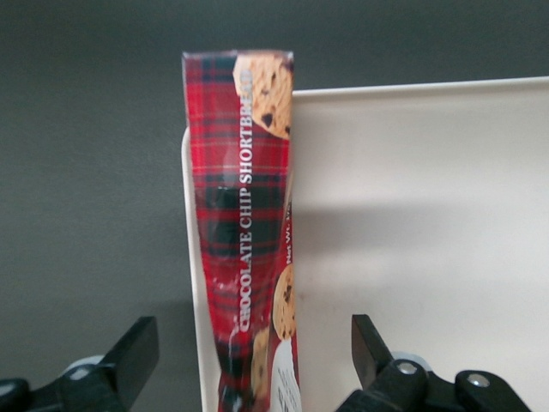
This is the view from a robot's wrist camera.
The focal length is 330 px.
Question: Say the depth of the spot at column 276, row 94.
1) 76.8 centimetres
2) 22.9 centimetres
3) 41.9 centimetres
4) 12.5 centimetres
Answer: 4

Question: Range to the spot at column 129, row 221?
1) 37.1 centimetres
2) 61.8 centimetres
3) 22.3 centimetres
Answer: 3

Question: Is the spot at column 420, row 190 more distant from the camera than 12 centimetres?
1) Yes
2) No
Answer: 1

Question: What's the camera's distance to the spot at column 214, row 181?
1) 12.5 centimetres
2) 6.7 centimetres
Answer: 1

